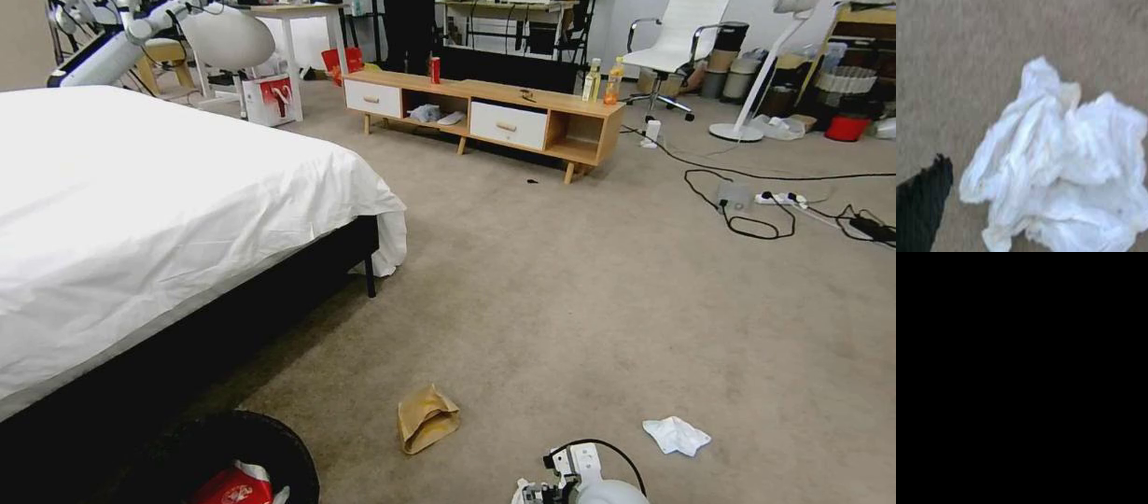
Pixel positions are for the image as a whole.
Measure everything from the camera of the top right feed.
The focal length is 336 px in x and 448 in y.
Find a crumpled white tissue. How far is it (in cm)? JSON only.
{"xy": [1062, 176], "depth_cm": 19.4}
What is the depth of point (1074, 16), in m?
0.214
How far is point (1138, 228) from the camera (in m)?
0.190
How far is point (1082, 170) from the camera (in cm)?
19.3
